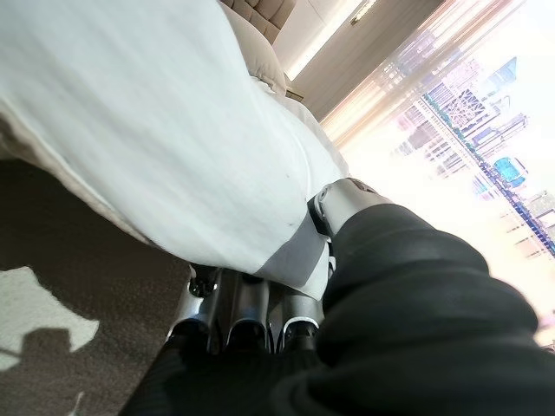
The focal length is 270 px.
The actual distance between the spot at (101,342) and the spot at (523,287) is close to 134.4 in.
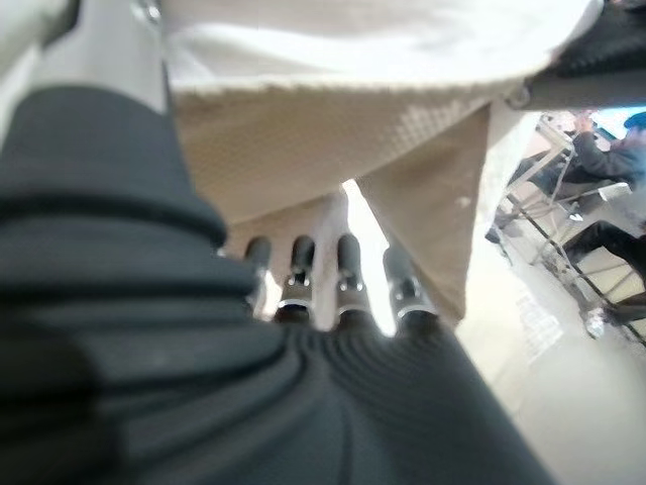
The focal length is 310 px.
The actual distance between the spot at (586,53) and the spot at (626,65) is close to 0.7 in.
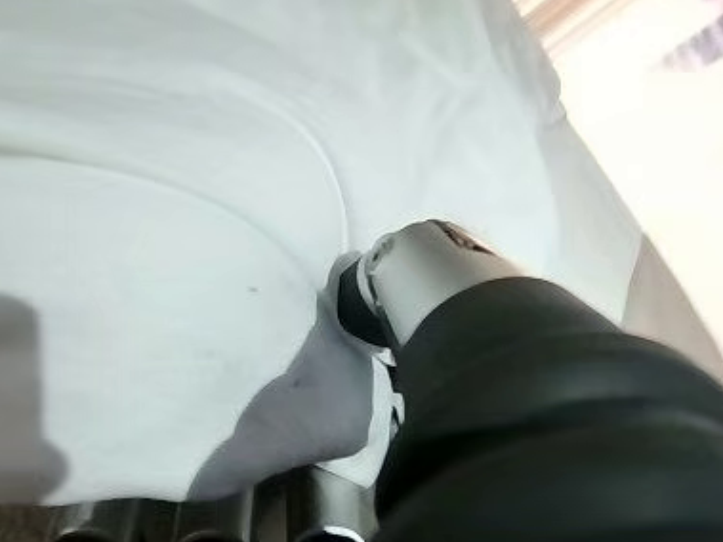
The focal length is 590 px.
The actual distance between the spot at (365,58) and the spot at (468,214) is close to 7.3 in.
